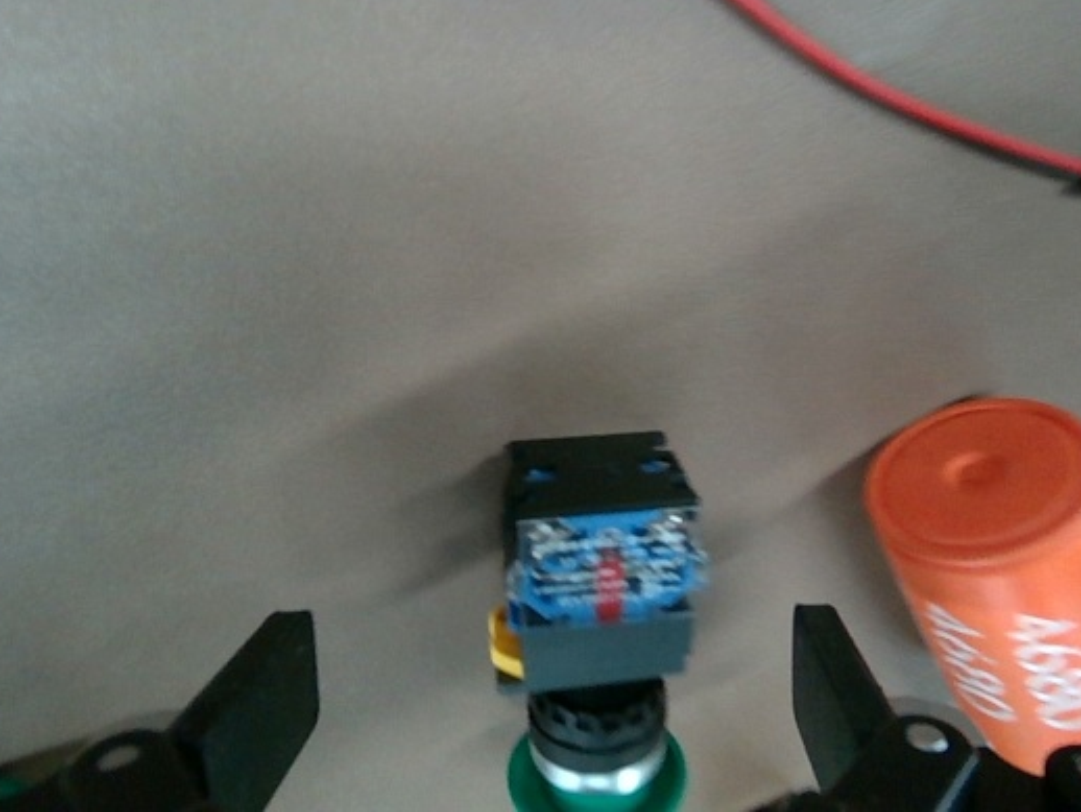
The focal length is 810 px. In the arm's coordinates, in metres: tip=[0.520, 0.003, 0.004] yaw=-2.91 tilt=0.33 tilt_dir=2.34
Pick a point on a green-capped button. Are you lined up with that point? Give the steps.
Green-capped button: at (599, 616)
Spot straight below the gripper: (558, 625)
Gap right in the picture ~ 0.006 m
Gap up in the picture ~ 0.014 m
Picture right, in the arm's axes = (cos(yaw), sin(yaw)) = (cos(-2.91), sin(-2.91)) = (-0.973, -0.230)
Picture up, in the arm's axes = (-sin(yaw), cos(yaw)) = (0.230, -0.973)
Move = gap right * picture right + gap up * picture up = 0.006 * (-0.973, -0.230) + 0.014 * (0.230, -0.973) = (-0.003, -0.015) m
Target = tip + move = (0.520, 0.003) + (-0.003, -0.015) = (0.517, -0.012) m
Distance to move = sqrt((-0.003)**2 + (-0.015)**2) = 0.015 m
Lined up (within 0.02 m)? 0.015 < 0.02, so yes
